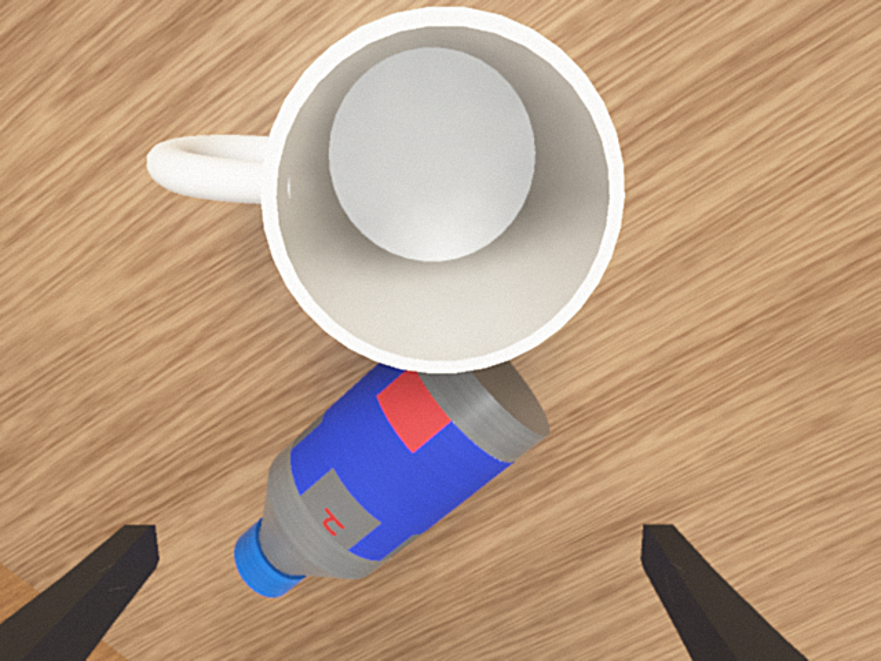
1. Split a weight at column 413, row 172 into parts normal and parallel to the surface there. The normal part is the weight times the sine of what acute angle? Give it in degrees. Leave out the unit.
90
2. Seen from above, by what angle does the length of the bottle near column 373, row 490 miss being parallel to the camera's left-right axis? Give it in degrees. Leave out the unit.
44
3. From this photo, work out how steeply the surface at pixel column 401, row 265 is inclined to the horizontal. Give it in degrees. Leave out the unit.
90
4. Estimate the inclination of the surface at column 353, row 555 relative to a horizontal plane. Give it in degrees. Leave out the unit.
12
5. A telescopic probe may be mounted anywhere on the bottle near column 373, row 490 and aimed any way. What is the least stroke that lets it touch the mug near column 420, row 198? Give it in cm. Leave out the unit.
0.8
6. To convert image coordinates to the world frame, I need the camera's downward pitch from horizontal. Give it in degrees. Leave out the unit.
66
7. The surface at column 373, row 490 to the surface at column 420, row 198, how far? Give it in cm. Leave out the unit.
10.2
